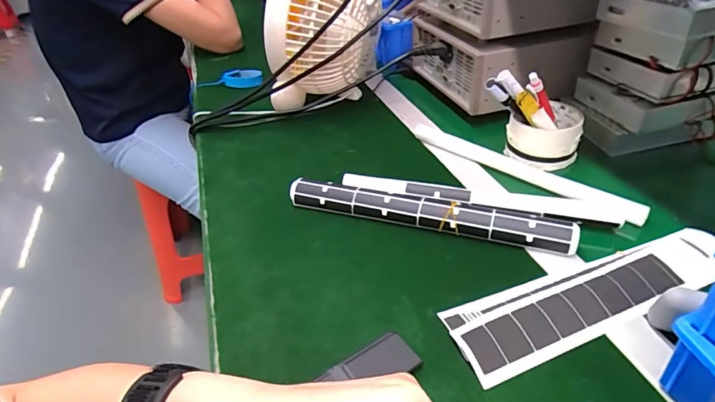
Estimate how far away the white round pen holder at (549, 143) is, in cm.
57.1
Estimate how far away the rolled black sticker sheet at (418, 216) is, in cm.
46.5
